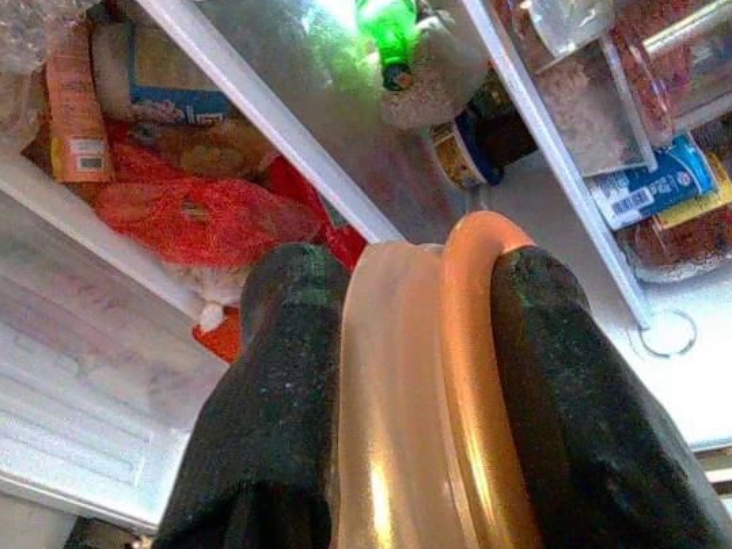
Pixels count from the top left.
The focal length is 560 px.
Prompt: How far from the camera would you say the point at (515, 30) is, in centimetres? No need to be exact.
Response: It's roughly 27 cm from the lens.

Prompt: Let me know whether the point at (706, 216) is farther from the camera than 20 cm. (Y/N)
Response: Y.

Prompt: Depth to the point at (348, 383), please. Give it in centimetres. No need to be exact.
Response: It's about 8 cm away.

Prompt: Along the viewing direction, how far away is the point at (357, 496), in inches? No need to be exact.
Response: It's 3 in away.

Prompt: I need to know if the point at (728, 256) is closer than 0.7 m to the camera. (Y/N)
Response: Y.

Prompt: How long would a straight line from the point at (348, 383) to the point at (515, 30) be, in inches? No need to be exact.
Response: My estimate is 10 in.

